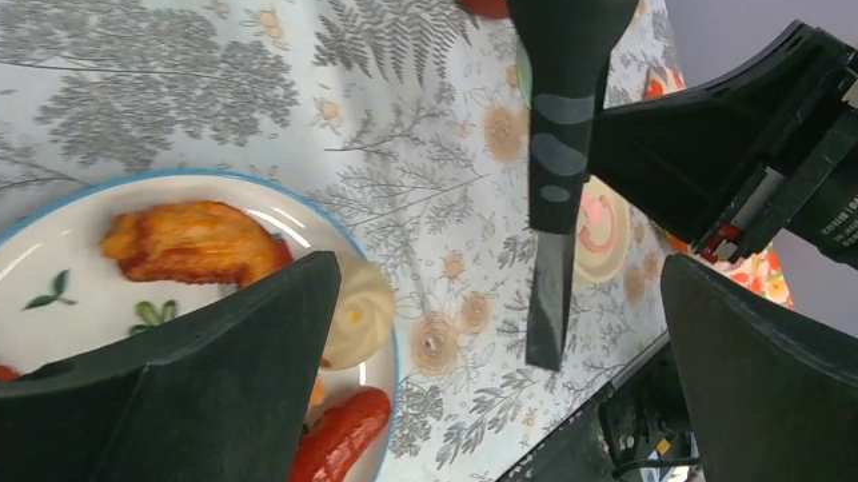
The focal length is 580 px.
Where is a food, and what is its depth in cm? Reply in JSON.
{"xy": [354, 423], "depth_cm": 28.8}
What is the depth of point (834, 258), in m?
0.246
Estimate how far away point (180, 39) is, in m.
0.285
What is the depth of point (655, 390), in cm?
54.0
